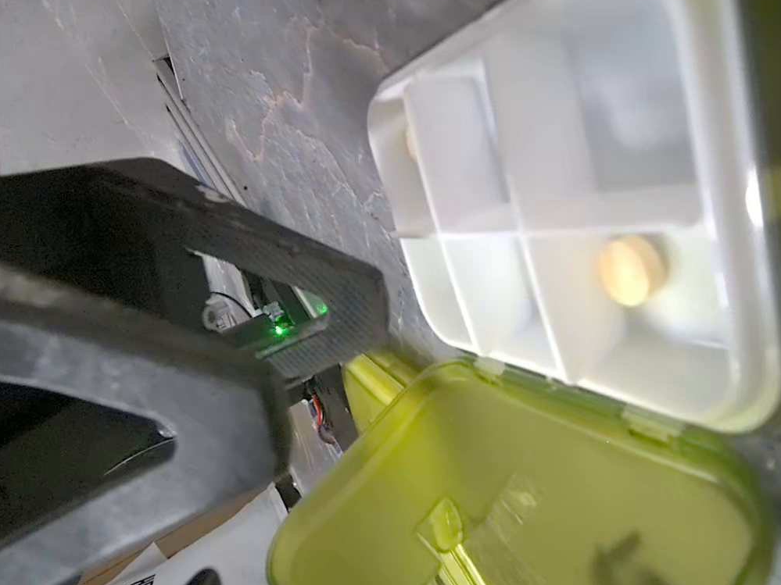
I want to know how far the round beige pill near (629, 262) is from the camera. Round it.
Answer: 3 inches
